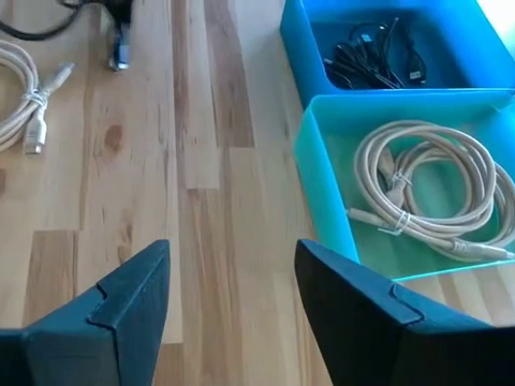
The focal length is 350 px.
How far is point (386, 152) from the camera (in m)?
0.40
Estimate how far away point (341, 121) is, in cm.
38.9
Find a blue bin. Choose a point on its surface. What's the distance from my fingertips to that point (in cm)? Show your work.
Where the fingertips would meet: pixel (240, 251), depth ≈ 10.9 cm
Blue bin: pixel (461, 49), depth ≈ 46.8 cm
Ahead = object depth - fingertip depth = 46.8 - 10.9 = 35.9 cm
Right of the fingertips ≈ 33.7 cm
Down from the fingertips ≈ -21.3 cm
Total distance = √(ahead² + right² + down²) = √(35.9² + 33.7² + (-21.3)²) = 53.6 cm
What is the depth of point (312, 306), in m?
0.09
